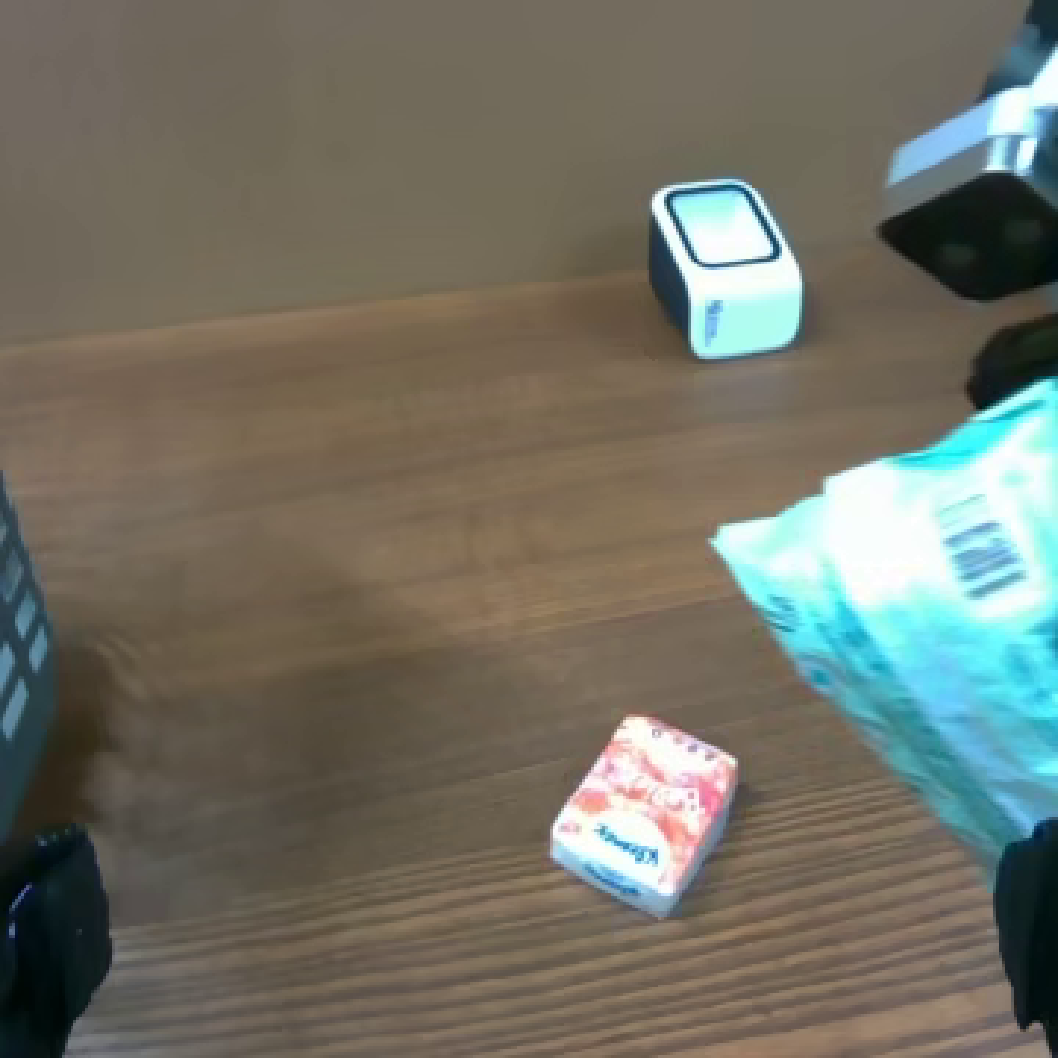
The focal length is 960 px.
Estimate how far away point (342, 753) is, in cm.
44.9
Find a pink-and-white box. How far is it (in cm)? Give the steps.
Pixel: (639, 824)
Edge pixels: (599, 889), (693, 740)
Span in the image = √((693 - 599)² + (889 - 740)²) = 176 px
Actual span ≈ 7.6 cm
Distance from the camera = focal length · actual span / span in the image = 960 · 7.6 / 176 = 41.5 cm
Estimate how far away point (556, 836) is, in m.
0.39
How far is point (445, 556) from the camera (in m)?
0.55
